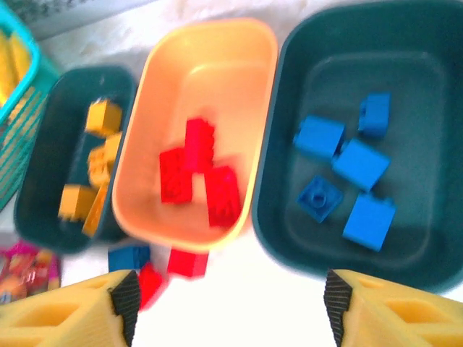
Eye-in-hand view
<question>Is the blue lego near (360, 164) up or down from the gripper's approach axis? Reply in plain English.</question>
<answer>In the end effector's frame, the vertical direction toward the blue lego near (360, 164) is down.</answer>
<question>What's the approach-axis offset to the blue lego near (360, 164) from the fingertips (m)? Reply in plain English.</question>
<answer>In the gripper's forward direction, the gap from the tips to the blue lego near (360, 164) measures 0.164 m.</answer>
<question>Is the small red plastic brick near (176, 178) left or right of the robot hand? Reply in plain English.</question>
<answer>To grasp the small red plastic brick near (176, 178), the jaws have to slide left.</answer>
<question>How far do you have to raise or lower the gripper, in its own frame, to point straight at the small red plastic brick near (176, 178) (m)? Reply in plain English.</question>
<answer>The TCP, moving up or down in the tool frame to center on the small red plastic brick near (176, 178), needs to go 0.077 m down.</answer>
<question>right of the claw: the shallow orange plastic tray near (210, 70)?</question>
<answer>Nope</answer>
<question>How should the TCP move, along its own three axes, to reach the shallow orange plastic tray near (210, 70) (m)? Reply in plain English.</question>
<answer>The fingertips will meet the shallow orange plastic tray near (210, 70) after a gripper-frame move of 0.028 m left, 0.035 m up and 0.331 m forward.</answer>
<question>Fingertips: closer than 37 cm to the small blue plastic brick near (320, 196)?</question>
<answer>Yep</answer>
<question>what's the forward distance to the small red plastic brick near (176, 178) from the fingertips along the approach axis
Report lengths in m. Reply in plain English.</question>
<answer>The forward distance from the fingertips along the approach axis to the small red plastic brick near (176, 178) is 0.235 m.</answer>
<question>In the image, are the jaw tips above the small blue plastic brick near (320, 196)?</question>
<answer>Nope.</answer>
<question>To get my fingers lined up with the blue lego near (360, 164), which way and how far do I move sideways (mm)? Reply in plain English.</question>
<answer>Laterally, the blue lego near (360, 164) lies away from the gripper tips by 115 mm right.</answer>
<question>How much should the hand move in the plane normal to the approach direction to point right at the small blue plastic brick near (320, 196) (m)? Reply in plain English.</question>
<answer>To line the gripper up with the small blue plastic brick near (320, 196) in its own frame, it should move 0.086 m right and 0.064 m down.</answer>
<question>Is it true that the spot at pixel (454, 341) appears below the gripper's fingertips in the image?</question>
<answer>Yep.</answer>
